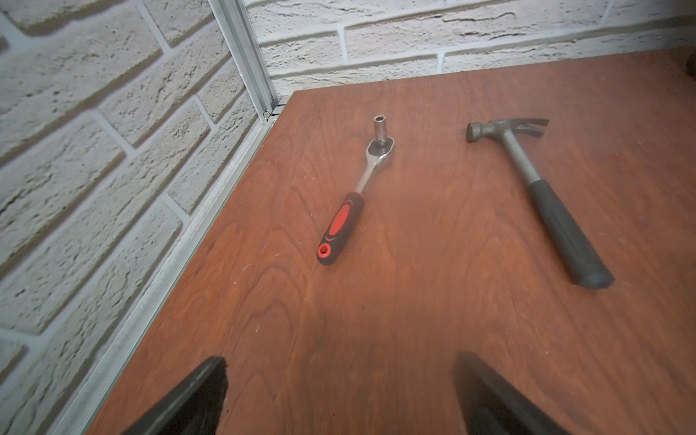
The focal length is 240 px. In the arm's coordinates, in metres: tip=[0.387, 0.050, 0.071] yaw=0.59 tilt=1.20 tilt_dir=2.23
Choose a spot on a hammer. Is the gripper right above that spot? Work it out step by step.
Hammer: pixel (591, 274)
Going straight down, the gripper lands at: (364, 391)
Gap right in the picture: about 0.142 m
Gap up in the picture: about 0.050 m
Picture right, in the arm's axes = (cos(yaw), sin(yaw)) = (cos(0.59), sin(0.59)) = (0.831, 0.556)
Picture up, in the arm's axes = (-sin(yaw), cos(yaw)) = (-0.556, 0.831)
Move = gap right * picture right + gap up * picture up = 0.142 * (0.831, 0.556) + 0.050 * (-0.556, 0.831) = (0.090, 0.121) m
Target = tip + move = (0.387, 0.050) + (0.090, 0.121) = (0.477, 0.171) m
Length of the move = sqrt(0.090^2 + 0.121^2) = 0.151 m
Lined up (within 0.02 m)? 0.151 >= 0.02, so no
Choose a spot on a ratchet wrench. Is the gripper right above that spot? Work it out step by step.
Ratchet wrench: pixel (380, 148)
Going straight down, the gripper lands at: (364, 391)
Gap right in the picture: about 0.032 m
Gap up in the picture: about 0.197 m
Picture right, in the arm's axes = (cos(yaw), sin(yaw)) = (cos(0.59), sin(0.59)) = (0.831, 0.556)
Picture up, in the arm's axes = (-sin(yaw), cos(yaw)) = (-0.556, 0.831)
Move = gap right * picture right + gap up * picture up = 0.032 * (0.831, 0.556) + 0.197 * (-0.556, 0.831) = (-0.083, 0.181) m
Target = tip + move = (0.387, 0.050) + (-0.083, 0.181) = (0.304, 0.231) m
Length of the move = sqrt((-0.083)^2 + 0.181^2) = 0.199 m
Lined up (within 0.02 m)? 0.199 >= 0.02, so no
